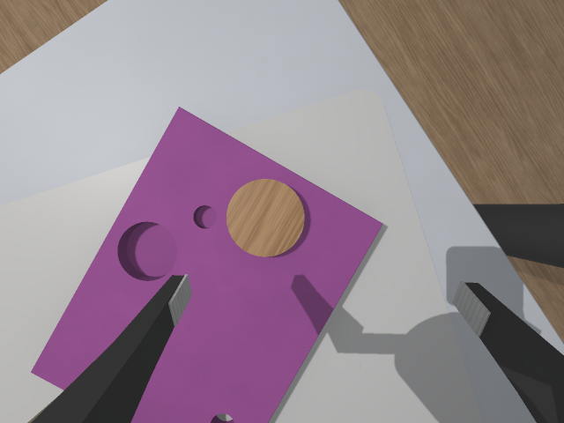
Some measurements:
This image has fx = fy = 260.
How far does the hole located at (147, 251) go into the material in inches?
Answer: 0.5 inches
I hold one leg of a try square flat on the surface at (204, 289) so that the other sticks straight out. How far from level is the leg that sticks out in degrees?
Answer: 90 degrees
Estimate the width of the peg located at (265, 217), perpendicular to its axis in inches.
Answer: 2.1 inches
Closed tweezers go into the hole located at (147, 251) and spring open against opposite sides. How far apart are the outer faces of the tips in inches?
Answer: 1.7 inches
